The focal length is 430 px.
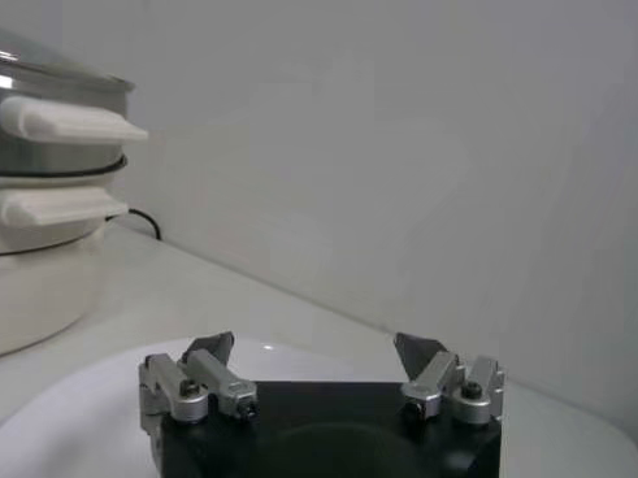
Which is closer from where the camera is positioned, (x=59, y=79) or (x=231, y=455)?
(x=231, y=455)

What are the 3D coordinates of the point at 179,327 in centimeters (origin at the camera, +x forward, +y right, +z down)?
(42.6, -14.2, 9.1)

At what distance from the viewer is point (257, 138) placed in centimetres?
56.3

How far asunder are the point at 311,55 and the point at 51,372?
43.5 centimetres

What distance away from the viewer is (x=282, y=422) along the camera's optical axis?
14.1cm

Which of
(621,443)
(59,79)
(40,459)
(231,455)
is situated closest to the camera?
(231,455)

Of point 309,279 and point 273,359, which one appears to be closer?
point 273,359

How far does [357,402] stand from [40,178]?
0.842 ft

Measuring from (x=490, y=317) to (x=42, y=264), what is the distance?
45.3 centimetres

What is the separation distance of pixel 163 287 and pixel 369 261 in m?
0.25

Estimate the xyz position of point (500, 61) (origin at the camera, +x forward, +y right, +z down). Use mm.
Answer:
(450, 188, -184)

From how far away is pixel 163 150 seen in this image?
0.62m

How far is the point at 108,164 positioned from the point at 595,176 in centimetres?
46.2

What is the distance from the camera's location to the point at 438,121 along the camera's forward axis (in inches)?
18.95

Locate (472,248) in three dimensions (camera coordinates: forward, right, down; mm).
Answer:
(492, 173, 11)

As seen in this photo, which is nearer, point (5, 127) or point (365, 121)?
point (5, 127)

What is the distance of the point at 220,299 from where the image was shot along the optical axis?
1.674ft

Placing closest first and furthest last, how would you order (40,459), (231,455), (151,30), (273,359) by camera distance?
1. (231,455)
2. (40,459)
3. (273,359)
4. (151,30)

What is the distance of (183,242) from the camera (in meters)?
0.64

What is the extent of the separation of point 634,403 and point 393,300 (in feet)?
0.88

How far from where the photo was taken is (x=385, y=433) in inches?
5.43

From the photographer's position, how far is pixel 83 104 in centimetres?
29.8

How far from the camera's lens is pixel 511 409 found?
447 mm
